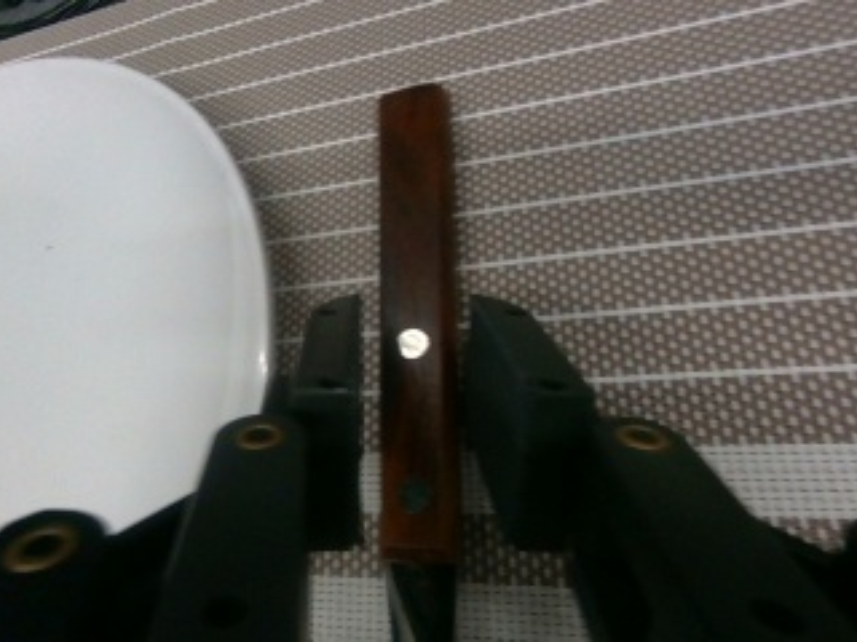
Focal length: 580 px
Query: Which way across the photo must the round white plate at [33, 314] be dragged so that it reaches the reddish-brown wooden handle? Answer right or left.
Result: Right.
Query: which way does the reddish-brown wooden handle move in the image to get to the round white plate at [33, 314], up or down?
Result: Down.
